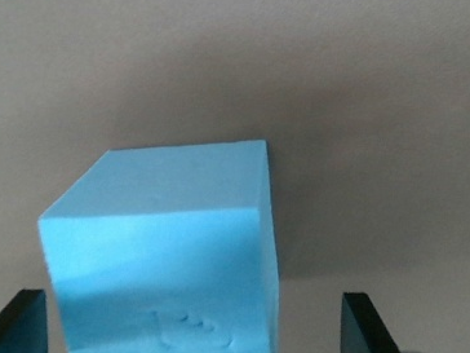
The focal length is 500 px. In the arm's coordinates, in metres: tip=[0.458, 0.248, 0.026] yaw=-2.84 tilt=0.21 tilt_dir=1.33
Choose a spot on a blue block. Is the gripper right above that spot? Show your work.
Blue block: pixel (165, 276)
Spot straight below the gripper: (196, 302)
Gap right in the image ≈ -0.002 m
Gap up in the image ≈ 0.027 m
Image right, in the arm's axes = (cos(yaw), sin(yaw)) = (cos(-2.84), sin(-2.84)) = (-0.955, -0.297)
Image up, in the arm's axes = (-sin(yaw), cos(yaw)) = (0.297, -0.955)
Move = gap right × image right + gap up × image up = -0.002 × (-0.955, -0.297) + 0.027 × (0.297, -0.955) = (0.010, -0.025) m
Target = tip + move = (0.458, 0.248) + (0.010, -0.025) = (0.468, 0.223) m
Length of the move = √(0.010² + (-0.025)²) = 0.027 m
Lined up (within 0.02 m)? 0.027 ≥ 0.02, so no
